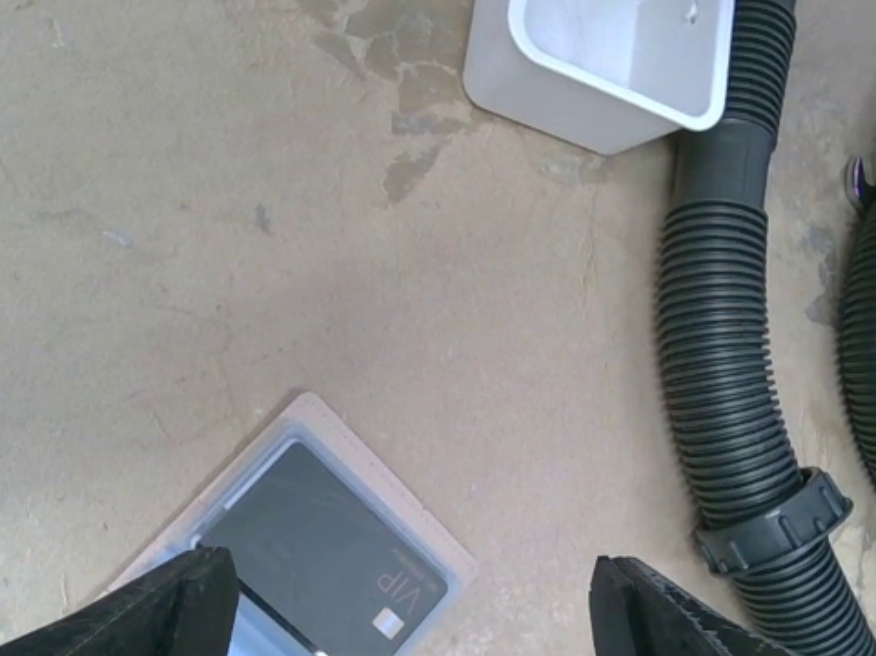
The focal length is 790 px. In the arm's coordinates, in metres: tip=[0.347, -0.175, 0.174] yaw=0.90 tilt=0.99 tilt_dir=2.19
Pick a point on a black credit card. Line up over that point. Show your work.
Black credit card: at (336, 576)
Where the gripper would land: (271, 539)
Offset right in the picture ~ 0.025 m
Offset up in the picture ~ -0.014 m
Picture right, in the arm's axes = (cos(yaw), sin(yaw)) = (cos(0.90), sin(0.90)) = (0.622, 0.783)
Picture up, in the arm's axes = (-sin(yaw), cos(yaw)) = (-0.783, 0.622)
Move = offset right * picture right + offset up * picture up = 0.025 * (0.622, 0.783) + (-0.014) * (-0.783, 0.622) = (0.027, 0.011) m
New position = tip + move = (0.347, -0.175) + (0.027, 0.011) = (0.374, -0.164) m
Length of the move = sqrt(0.027**2 + 0.011**2) = 0.029 m
Lined up to begin with (within 0.02 m)? 0.029 >= 0.02, so no
